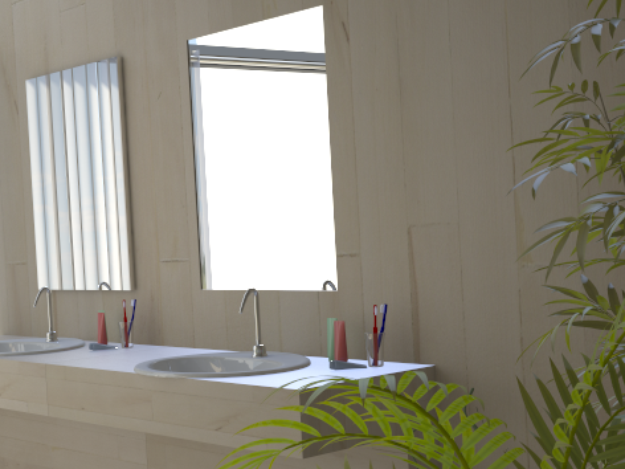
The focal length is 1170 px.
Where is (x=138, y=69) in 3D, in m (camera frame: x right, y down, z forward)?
(-0.63, -0.60, 4.25)

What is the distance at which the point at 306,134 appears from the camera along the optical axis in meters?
3.66

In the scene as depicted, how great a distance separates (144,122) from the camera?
4238 mm

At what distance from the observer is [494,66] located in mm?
3161

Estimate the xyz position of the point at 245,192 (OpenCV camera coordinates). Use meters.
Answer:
(-0.22, -0.14, 3.88)

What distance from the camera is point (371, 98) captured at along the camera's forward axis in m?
3.47

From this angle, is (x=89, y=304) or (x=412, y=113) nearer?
(x=412, y=113)

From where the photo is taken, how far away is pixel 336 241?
3.59 metres

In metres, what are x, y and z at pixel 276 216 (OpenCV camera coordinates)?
(-0.12, -0.06, 3.78)

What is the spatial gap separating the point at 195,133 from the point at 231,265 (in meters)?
0.48

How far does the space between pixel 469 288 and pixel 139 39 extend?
1677 mm

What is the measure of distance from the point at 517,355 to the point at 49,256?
224 cm

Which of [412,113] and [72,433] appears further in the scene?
[72,433]

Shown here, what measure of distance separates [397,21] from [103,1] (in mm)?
1457

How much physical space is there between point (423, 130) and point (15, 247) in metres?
2.27

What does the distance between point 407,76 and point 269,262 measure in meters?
0.80

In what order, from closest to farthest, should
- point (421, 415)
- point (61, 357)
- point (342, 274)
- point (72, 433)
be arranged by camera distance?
point (421, 415), point (342, 274), point (61, 357), point (72, 433)

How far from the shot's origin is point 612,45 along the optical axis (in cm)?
292

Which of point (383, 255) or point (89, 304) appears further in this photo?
point (89, 304)

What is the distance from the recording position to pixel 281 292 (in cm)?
377

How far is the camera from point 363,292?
11.6 ft

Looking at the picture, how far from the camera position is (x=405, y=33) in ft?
11.0

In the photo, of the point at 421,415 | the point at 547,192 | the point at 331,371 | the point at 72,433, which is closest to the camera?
the point at 421,415
